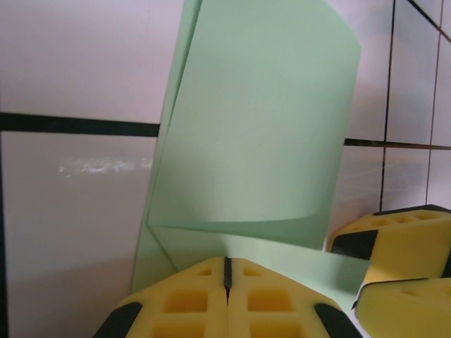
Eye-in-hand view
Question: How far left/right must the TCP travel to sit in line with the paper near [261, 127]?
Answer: Right: 0.013 m

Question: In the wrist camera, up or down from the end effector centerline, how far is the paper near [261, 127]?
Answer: Up: 0.039 m

